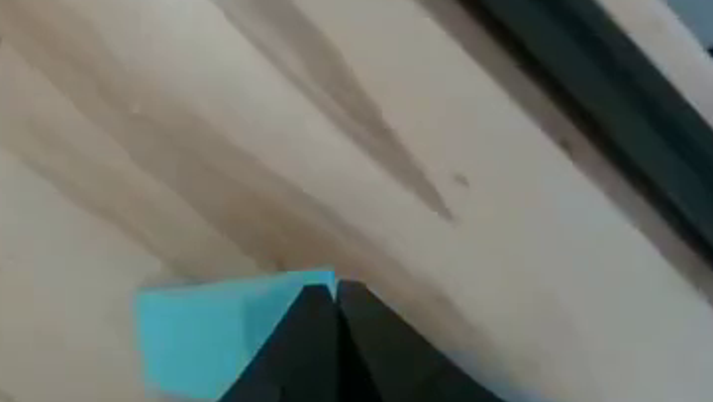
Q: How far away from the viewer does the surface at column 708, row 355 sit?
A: ~22.1 centimeters
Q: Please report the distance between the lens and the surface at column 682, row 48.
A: ~19.7 centimeters
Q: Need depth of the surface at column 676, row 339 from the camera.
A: ~21.8 centimeters
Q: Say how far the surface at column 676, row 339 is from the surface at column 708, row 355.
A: ~1.3 centimeters
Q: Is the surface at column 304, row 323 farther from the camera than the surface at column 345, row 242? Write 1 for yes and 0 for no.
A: 0
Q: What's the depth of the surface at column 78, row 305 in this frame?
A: ~17.3 centimeters
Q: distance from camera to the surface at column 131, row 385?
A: ~17.9 centimeters
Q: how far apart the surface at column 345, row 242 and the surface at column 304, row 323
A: ~10.2 centimeters
